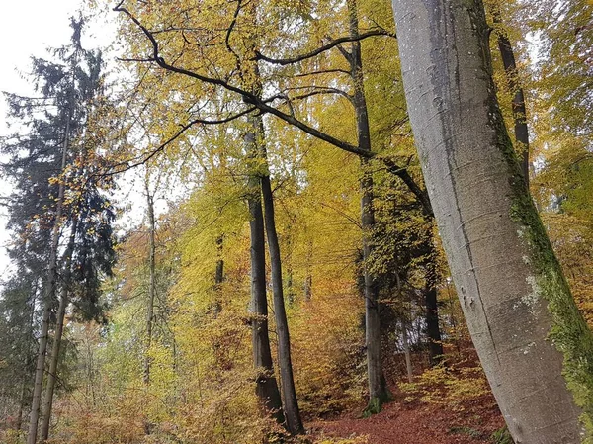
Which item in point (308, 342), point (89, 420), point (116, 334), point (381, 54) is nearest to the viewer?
point (381, 54)

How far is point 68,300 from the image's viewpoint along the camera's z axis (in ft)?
39.1

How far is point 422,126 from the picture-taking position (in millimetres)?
1182

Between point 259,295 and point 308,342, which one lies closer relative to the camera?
point 259,295

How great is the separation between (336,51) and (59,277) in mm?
10128

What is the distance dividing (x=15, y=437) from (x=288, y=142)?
11.9m

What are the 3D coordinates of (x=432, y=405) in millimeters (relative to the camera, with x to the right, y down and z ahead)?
(2935, 3970, 8438)

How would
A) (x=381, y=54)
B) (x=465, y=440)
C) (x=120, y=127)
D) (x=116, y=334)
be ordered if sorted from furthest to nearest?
(x=116, y=334) → (x=381, y=54) → (x=465, y=440) → (x=120, y=127)

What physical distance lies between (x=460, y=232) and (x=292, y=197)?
862 cm

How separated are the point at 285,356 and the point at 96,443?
220 inches

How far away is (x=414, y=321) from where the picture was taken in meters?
12.3

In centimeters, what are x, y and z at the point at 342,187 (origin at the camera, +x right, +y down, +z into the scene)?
(104, -79, 888)

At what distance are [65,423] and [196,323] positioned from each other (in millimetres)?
5112

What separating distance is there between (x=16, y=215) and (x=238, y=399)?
971 centimetres

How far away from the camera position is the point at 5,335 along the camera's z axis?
12.0 meters

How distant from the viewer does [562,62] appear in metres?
6.89

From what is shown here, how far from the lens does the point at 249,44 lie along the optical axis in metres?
4.50

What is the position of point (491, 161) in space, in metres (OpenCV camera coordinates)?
(0.53, -0.17, 1.07)

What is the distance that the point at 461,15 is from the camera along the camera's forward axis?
1188 mm

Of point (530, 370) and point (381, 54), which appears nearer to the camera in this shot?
point (530, 370)

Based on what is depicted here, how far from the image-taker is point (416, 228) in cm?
769

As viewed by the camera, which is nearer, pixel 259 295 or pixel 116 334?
pixel 259 295

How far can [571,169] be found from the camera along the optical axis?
8375 millimetres
